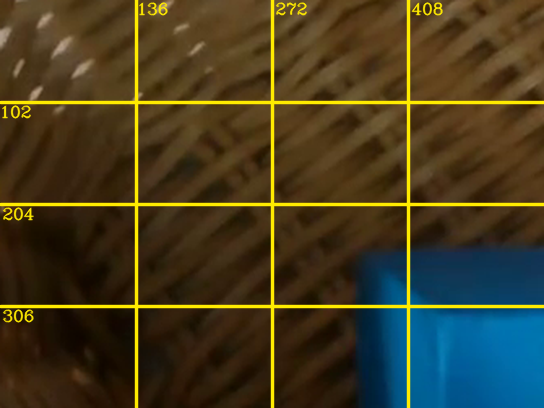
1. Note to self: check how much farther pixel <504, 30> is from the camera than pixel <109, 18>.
Depth difference is 2.8 cm.
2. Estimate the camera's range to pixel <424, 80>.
16.4 cm, roughly.
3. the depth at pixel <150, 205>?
Looks like 15.7 cm.
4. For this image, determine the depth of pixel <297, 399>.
Depth: 15.3 cm.
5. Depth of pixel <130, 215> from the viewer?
Around 15.6 cm.
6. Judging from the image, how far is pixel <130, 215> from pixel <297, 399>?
Around 3.9 cm.
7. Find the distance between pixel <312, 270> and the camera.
Somewhere near 15.7 cm.
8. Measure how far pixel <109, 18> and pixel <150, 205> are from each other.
My estimate is 3.2 cm.
